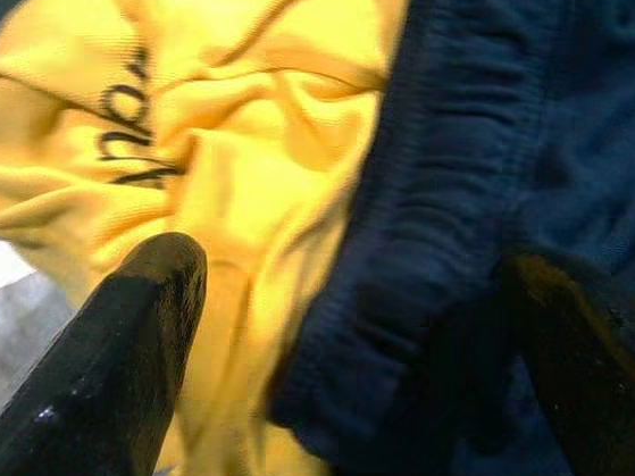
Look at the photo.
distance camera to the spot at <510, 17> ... 0.114 m.
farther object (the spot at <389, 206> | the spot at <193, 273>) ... The spot at <389, 206>.
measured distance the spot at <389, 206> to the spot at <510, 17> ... 0.056 m.
